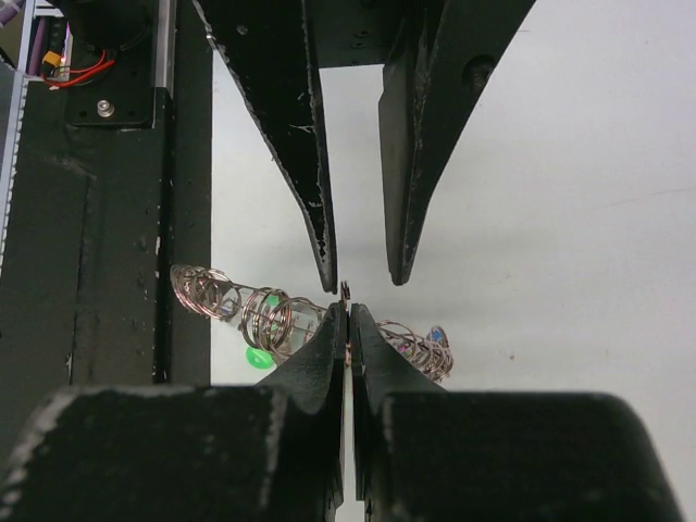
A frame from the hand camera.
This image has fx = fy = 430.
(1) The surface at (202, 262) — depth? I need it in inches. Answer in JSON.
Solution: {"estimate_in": 14.0}
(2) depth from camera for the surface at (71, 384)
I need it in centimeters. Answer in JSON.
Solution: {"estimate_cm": 31.8}
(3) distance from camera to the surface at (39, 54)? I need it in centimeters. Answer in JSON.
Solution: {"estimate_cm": 38.4}
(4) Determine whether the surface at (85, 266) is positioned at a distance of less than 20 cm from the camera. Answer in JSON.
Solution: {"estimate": false}
